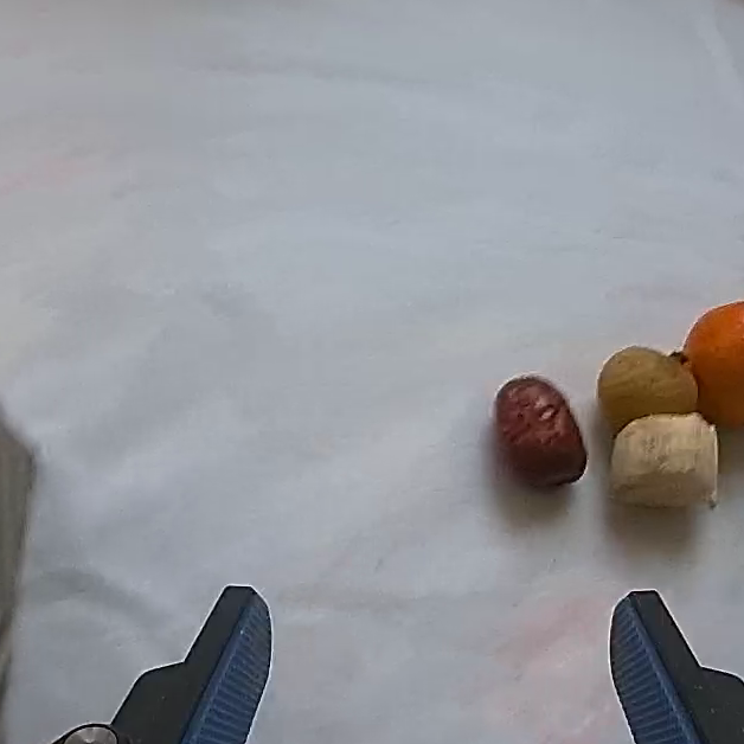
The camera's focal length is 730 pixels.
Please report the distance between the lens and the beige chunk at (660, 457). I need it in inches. 6.4
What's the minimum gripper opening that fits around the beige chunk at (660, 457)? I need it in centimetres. 2.5
